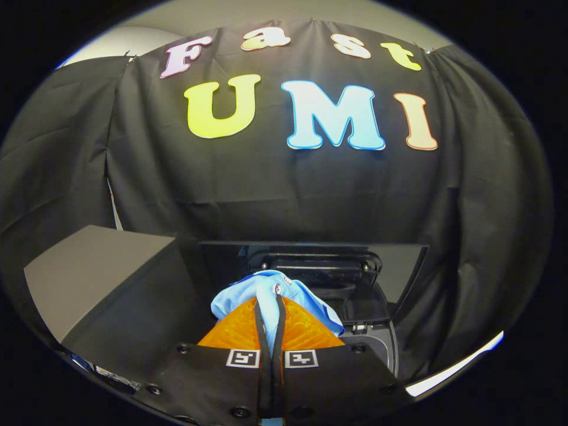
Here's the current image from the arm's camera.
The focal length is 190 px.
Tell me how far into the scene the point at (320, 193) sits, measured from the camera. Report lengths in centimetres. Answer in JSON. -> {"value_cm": 64.7}
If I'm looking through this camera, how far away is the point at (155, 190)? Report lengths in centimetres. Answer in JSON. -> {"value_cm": 71.7}
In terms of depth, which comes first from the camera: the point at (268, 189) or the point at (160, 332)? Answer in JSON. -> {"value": "point at (160, 332)"}
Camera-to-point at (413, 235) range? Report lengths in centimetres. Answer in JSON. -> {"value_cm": 68.2}
